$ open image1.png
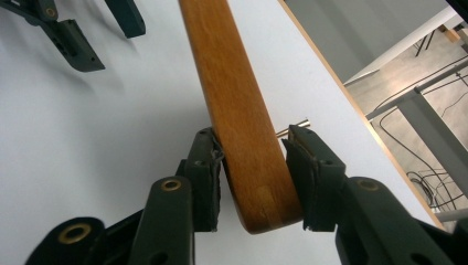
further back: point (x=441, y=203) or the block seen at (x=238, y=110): Point (x=441, y=203)
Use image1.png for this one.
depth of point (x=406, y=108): 153 centimeters
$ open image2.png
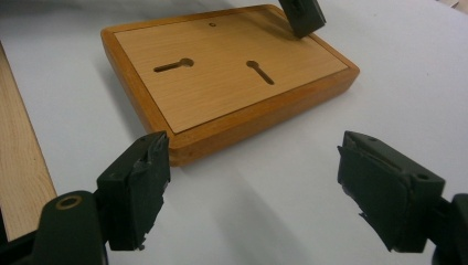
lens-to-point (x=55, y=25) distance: 22 centimeters
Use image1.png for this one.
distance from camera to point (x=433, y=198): 179 centimeters
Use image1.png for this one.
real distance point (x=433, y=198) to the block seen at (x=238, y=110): 232 centimeters
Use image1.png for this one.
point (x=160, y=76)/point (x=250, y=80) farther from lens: Point (x=160, y=76)
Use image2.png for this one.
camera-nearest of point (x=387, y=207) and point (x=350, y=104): Point (x=387, y=207)
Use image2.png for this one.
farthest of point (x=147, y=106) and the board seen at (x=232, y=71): The board seen at (x=232, y=71)
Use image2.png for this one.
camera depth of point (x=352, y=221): 14 centimeters
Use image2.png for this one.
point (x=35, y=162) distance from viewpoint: 14 centimeters
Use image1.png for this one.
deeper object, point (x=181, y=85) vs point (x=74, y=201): Point (x=181, y=85)
